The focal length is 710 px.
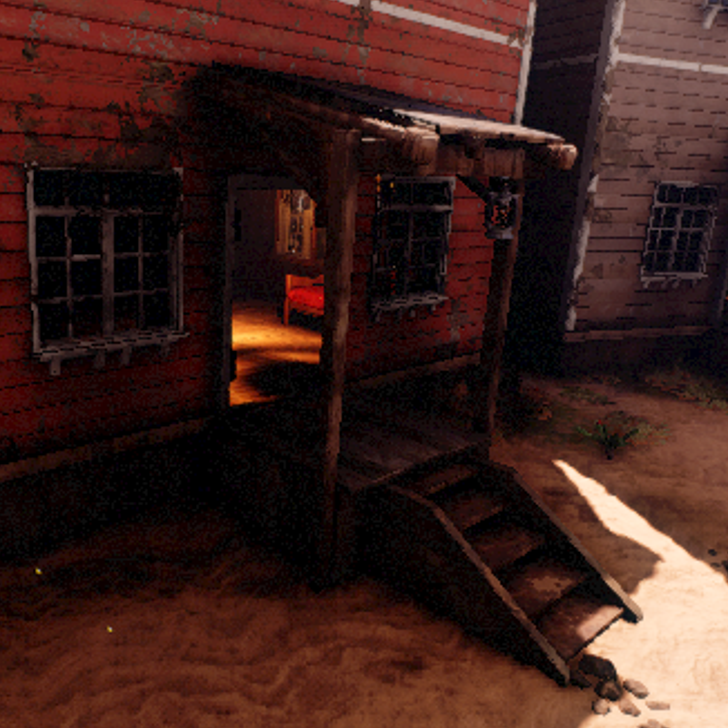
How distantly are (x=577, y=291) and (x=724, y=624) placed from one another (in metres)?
6.30

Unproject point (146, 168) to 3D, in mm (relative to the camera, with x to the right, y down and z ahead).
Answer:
(-1840, -1632, 5762)

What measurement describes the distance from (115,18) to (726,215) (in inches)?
422

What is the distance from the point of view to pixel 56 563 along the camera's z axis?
579cm

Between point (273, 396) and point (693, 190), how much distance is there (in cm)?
848

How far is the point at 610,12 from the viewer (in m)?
10.5

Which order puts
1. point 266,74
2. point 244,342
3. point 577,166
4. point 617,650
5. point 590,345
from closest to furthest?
point 617,650 < point 266,74 < point 244,342 < point 577,166 < point 590,345

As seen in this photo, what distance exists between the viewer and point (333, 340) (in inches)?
208

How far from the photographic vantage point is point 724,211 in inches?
495

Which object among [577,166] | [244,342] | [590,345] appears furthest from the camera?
[590,345]

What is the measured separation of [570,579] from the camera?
6036 mm

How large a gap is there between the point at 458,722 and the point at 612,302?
867 cm

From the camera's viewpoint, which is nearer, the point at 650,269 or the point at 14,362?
the point at 14,362

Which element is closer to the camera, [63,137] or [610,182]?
[63,137]

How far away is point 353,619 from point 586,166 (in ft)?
26.5

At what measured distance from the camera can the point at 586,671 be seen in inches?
208

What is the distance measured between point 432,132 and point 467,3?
454cm

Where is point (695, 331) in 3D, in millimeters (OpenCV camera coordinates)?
(5461, -550, 12921)

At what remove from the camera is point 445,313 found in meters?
9.54

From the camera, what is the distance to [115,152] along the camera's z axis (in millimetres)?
5553

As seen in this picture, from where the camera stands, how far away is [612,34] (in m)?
10.5

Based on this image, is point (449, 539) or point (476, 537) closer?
point (449, 539)

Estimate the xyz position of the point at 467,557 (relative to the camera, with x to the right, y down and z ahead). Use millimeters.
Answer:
(731, 1439, 5484)
